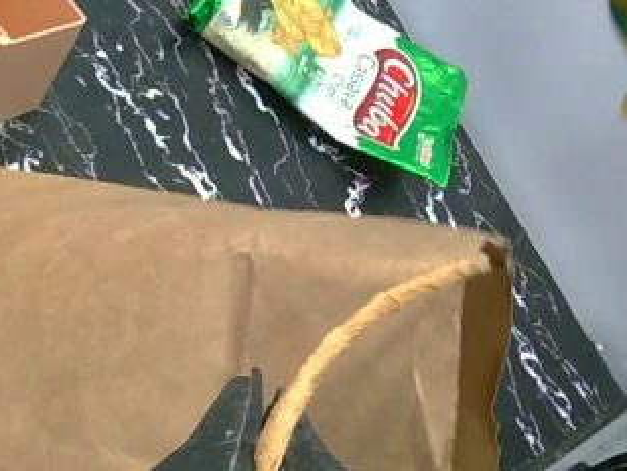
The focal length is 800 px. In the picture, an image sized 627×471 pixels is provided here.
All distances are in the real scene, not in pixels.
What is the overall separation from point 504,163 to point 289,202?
0.345m

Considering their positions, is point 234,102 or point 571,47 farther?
point 571,47

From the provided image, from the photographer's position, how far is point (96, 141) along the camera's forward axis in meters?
0.578

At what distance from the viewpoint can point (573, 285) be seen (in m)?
0.870

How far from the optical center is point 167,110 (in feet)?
2.094

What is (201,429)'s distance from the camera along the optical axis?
0.114 meters

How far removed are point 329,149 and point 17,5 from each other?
0.309m

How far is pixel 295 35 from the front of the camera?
29.88 inches

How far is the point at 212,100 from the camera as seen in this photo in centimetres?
67.9

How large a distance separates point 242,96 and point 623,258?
0.439 meters

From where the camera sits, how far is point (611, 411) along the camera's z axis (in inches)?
31.60

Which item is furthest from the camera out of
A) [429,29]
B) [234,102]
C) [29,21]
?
[429,29]

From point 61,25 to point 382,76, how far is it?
37.9 centimetres

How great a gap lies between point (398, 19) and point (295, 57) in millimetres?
314

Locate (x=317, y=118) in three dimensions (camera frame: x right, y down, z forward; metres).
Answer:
(0.003, -0.104, 0.727)

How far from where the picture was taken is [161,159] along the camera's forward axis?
608 millimetres

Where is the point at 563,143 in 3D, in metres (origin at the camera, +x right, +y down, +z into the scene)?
(0.268, -0.098, 0.881)

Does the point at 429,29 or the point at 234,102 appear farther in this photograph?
the point at 429,29

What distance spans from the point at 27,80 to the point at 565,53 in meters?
0.582

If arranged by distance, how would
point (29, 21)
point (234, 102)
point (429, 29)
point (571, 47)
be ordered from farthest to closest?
1. point (429, 29)
2. point (571, 47)
3. point (234, 102)
4. point (29, 21)

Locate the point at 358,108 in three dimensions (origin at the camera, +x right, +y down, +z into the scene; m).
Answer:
(0.042, -0.120, 0.772)

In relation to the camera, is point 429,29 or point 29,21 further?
point 429,29

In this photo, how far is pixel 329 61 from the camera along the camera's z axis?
78.5 cm
